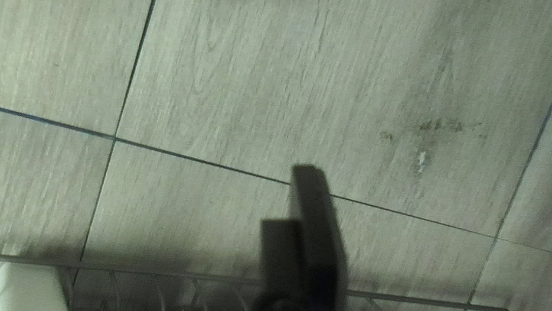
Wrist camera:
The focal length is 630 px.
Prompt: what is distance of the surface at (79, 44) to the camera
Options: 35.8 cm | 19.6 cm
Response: 35.8 cm

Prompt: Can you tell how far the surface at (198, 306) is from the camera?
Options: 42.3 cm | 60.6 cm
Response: 42.3 cm

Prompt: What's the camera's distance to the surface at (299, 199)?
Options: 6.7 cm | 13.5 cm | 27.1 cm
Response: 13.5 cm

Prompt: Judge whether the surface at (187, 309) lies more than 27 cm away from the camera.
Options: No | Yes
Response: Yes

